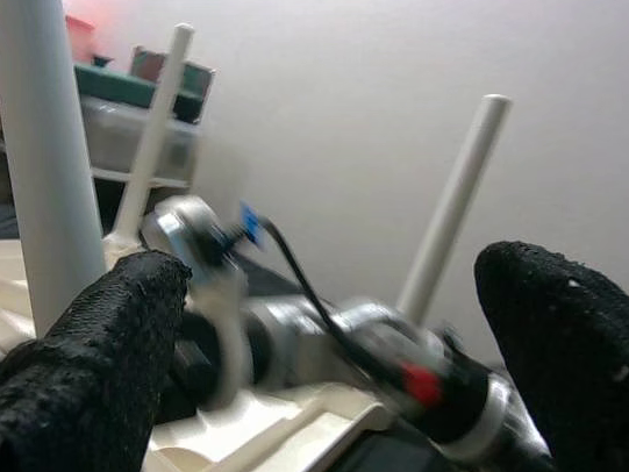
More than 170 cm between the camera and the spot at (272, 7)? Answer yes or no. no
Of the two, the spot at (340, 15) and the spot at (294, 403), which one is farther back? the spot at (340, 15)
In this image, is the spot at (291, 370) over 14 cm away from the camera? Answer yes or no. yes
Find the real distance, not the image one, between the spot at (291, 370) and the spot at (123, 441). No need to be exact. ~22 cm
Let me check the distance from the spot at (252, 378) to the spot at (207, 408). No need to be exact. ~3 cm
When you look at this picture and think about how far things are from the camera, which would you say is nearer, the spot at (207, 408) or the spot at (123, 441)? the spot at (123, 441)
What is the distance between the camera and the spot at (252, 378)? No need to be exact. ~24 cm
